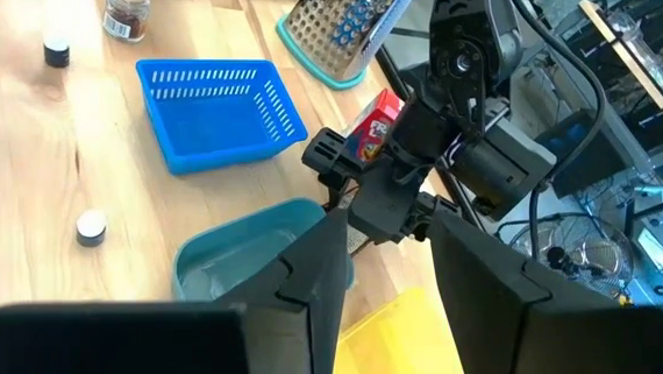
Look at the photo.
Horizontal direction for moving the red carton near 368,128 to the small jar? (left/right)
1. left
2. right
1

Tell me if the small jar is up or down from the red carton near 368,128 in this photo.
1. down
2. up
2

